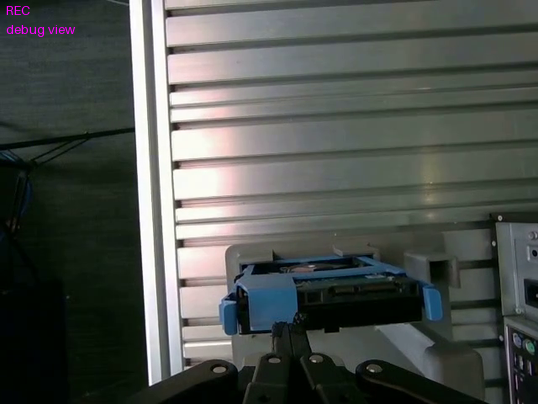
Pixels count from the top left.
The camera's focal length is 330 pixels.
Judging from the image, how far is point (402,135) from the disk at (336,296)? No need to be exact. 9 inches.
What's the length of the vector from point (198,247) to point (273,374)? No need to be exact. 10 inches.
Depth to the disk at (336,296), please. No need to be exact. 7 inches.
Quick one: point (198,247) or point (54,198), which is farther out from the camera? Point (54,198).
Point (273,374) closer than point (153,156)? Yep.
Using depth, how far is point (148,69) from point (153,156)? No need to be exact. 4 inches.
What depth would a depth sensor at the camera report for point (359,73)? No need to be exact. 13 inches.
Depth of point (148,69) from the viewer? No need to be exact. 13 inches.
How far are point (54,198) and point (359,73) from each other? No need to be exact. 47 inches.
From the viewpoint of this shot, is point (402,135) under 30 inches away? Yep.
